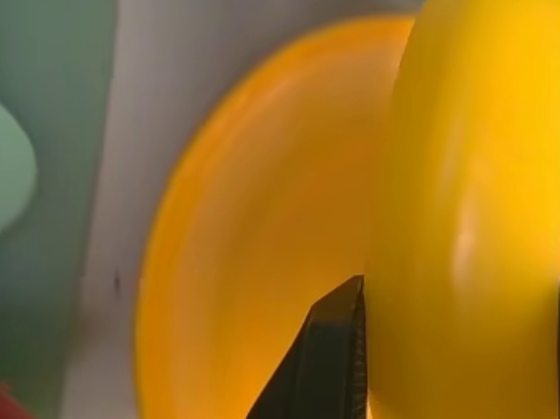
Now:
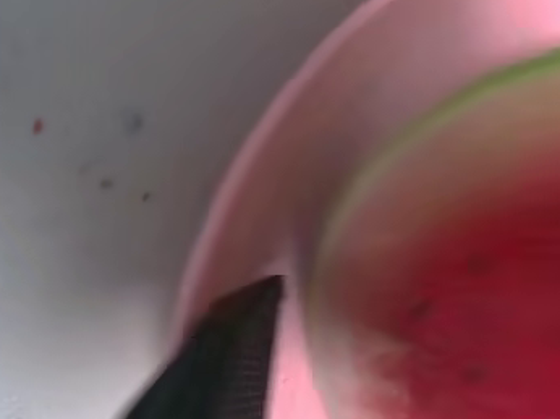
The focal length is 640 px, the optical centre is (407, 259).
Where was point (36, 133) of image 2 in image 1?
out of view
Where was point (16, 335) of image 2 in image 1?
out of view
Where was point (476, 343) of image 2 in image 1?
out of view
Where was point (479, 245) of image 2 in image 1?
out of view
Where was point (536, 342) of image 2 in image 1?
out of view
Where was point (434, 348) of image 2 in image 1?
out of view
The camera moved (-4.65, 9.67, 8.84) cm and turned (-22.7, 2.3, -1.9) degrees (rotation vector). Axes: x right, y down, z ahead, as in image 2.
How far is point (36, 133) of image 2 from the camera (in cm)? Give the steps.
In image 1: out of view, so can't triangulate
Depth: about 10.2 cm
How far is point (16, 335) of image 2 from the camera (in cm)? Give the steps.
In image 1: out of view, so can't triangulate
Depth: about 10.8 cm
